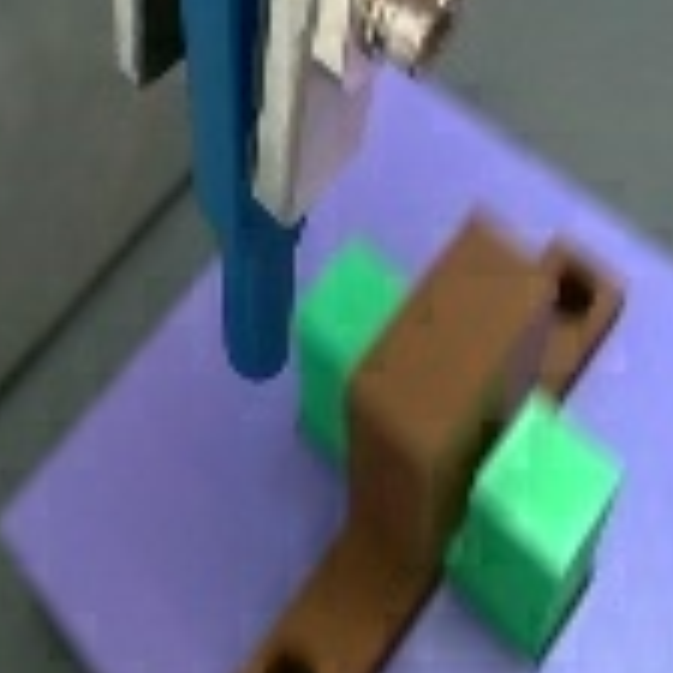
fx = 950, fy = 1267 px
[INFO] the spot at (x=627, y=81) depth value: 490 mm
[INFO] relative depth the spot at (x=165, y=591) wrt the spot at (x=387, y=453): 54 mm
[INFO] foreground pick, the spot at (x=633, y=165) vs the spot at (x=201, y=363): the spot at (x=201, y=363)
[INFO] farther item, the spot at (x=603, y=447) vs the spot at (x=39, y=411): the spot at (x=39, y=411)
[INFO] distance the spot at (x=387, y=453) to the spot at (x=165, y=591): 101 mm
